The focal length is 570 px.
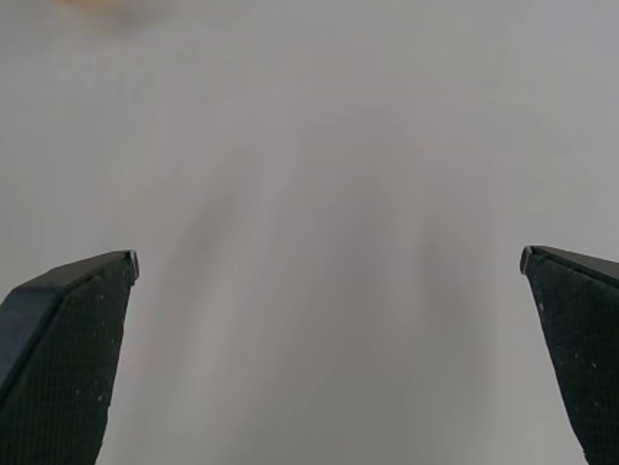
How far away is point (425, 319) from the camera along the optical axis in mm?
180

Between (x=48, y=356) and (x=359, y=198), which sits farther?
(x=359, y=198)

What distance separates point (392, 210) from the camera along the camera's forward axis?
21.4cm

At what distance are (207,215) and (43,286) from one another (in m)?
0.13

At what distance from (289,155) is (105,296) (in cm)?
14.9

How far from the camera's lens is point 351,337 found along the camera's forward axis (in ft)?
0.57

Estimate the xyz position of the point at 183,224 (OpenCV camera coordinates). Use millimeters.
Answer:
(-45, -3, 201)

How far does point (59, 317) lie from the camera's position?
0.07m

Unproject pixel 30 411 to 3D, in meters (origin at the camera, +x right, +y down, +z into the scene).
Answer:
(-0.031, 0.020, 0.062)

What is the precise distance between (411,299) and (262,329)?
4.9cm

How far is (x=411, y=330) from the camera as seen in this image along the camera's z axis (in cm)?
17.7

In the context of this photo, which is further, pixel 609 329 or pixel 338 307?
pixel 338 307

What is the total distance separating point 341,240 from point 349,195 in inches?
0.90

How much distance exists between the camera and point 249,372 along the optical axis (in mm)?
165

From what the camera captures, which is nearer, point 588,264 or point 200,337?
point 588,264

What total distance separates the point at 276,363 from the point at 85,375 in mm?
94

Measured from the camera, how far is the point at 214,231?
0.20m

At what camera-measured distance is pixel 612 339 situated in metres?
0.08

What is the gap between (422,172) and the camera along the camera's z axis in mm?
229

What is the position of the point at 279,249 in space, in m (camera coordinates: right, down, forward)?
(-0.010, 0.006, 0.197)

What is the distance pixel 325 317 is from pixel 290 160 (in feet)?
0.25
